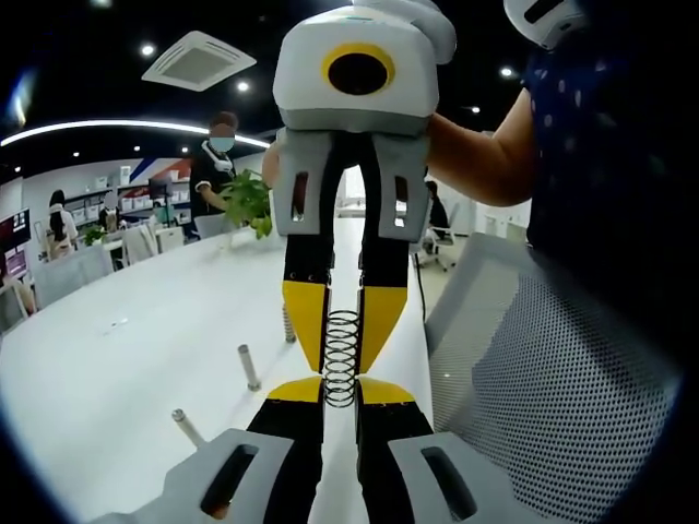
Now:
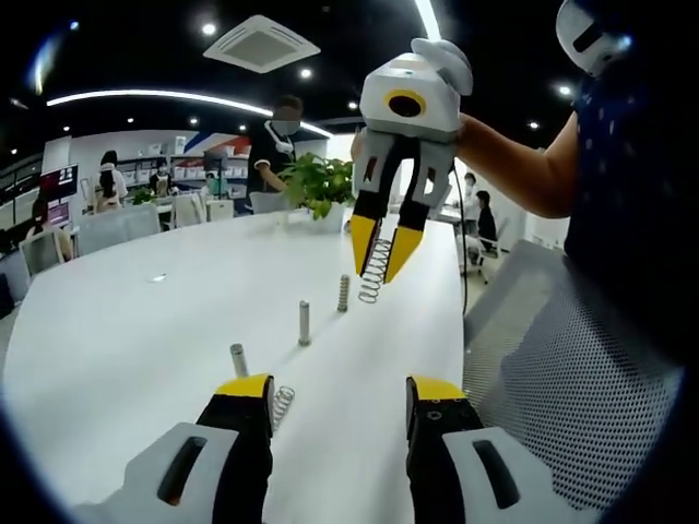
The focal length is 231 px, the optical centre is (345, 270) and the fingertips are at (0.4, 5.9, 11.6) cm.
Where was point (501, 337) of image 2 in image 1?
[467, 342]
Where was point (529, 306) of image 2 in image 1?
[494, 302]
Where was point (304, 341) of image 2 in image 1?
[253, 385]
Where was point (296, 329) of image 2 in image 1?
[243, 373]
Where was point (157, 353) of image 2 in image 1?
[121, 413]
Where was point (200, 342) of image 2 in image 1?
[156, 397]
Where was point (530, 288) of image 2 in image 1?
[493, 281]
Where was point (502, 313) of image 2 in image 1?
[466, 313]
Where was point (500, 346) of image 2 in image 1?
[467, 352]
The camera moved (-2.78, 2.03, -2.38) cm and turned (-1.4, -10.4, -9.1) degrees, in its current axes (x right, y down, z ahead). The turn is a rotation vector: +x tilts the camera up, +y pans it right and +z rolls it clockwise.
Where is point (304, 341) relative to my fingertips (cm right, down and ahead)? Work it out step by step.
Same point in image 1: (253, 385)
Lens distortion: too large to triangulate
Depth by eye ≈ 26.5 cm
Right of the camera ≈ -4.9 cm
Down from the camera ≈ 8.4 cm
Offset = (right, down, depth) - fingertips = (-4.9, 8.4, 26.5) - (0.4, 5.9, 11.6) = (-5.3, 2.5, 14.9) cm
Is that point where the fingertips would close? no
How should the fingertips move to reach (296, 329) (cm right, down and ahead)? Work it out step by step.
Same point in image 1: (243, 373)
Lens distortion: too large to triangulate
Depth by eye ≈ 29.9 cm
Right of the camera ≈ -6.6 cm
Down from the camera ≈ 7.8 cm
Offset = (right, down, depth) - fingertips = (-6.6, 7.8, 29.9) - (0.4, 5.9, 11.6) = (-7.0, 1.9, 18.3) cm
Is that point where the fingertips would close? no
